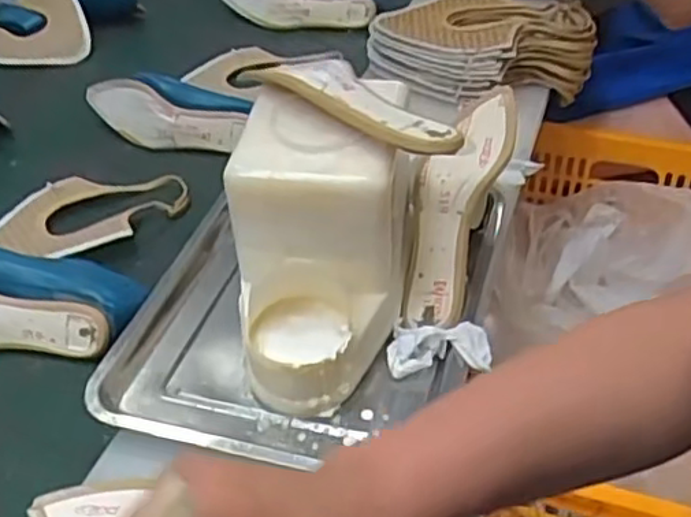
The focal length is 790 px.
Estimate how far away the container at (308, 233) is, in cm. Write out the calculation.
Endpoints: (326, 113), (296, 417)
Actual span ~ 24.6 cm
Span in the image = sqrt((326 - 296)**2 + (417 - 113)**2) = 305 px
Distance = focal length * actual span / span in the image = 790 * 24.6 / 305 = 63.7 cm
